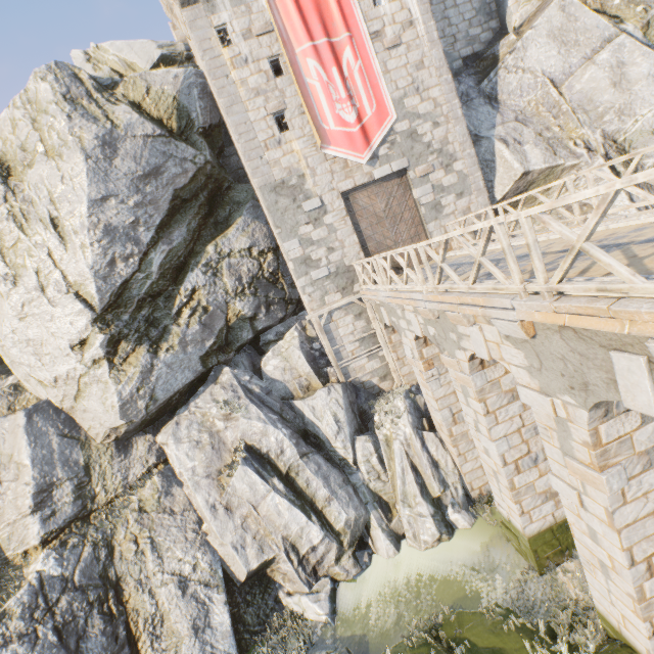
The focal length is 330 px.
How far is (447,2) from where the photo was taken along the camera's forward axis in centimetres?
1577

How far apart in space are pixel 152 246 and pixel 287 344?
6.64 metres

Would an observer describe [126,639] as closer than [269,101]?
Yes

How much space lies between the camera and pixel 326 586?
10898 millimetres

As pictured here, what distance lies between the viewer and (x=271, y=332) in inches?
599

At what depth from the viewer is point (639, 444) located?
4980mm

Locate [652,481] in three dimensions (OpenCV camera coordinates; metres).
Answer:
(5.08, 2.42, 5.11)

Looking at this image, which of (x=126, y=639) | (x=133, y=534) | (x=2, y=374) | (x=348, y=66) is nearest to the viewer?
(x=126, y=639)

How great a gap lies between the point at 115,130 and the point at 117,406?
33.6ft

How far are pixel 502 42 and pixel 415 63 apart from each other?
6.14m

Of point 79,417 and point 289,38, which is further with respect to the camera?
point 79,417

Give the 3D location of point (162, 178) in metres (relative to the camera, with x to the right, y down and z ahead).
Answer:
(-6.46, -5.85, 12.88)

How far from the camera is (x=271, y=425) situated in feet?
39.7

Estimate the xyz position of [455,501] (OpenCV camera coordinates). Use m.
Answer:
(4.49, 6.09, 11.44)

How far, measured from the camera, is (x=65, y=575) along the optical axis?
1052 cm

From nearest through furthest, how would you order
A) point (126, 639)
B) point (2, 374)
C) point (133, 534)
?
point (126, 639) → point (133, 534) → point (2, 374)

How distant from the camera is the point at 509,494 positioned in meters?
8.45

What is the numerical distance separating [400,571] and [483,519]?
3.28 meters

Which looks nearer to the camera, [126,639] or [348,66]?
[126,639]

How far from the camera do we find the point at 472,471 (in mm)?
11562

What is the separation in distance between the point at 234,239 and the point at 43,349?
854cm

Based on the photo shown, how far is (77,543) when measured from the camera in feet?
36.5

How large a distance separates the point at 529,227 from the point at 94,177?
14.0m
